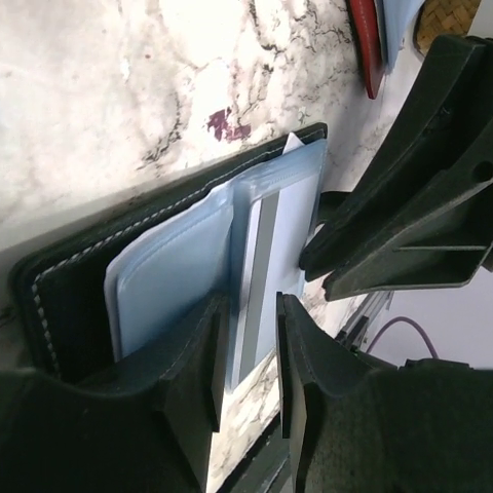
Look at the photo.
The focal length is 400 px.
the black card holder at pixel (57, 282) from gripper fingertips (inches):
3.1
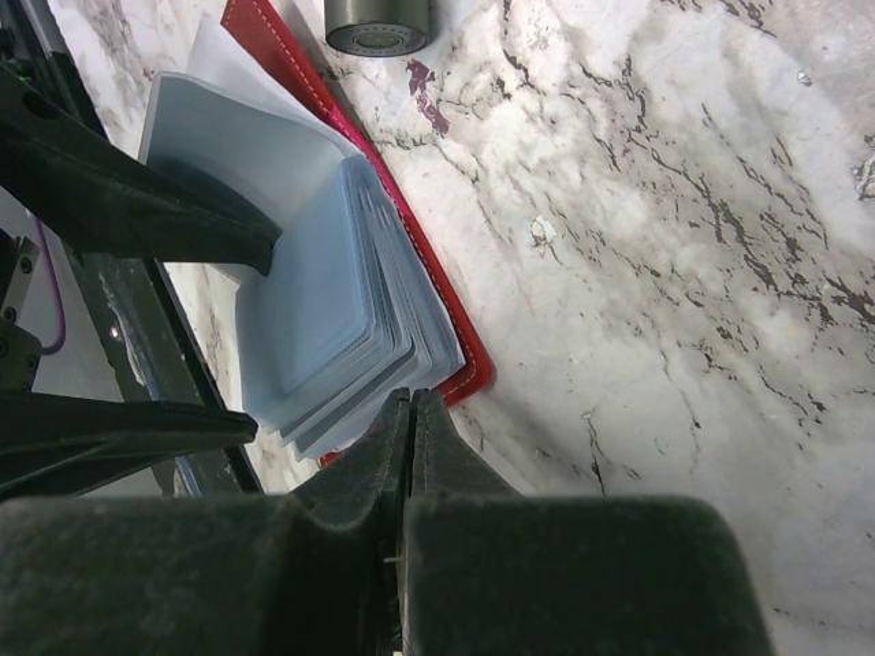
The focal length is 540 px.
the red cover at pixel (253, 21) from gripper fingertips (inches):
6.0
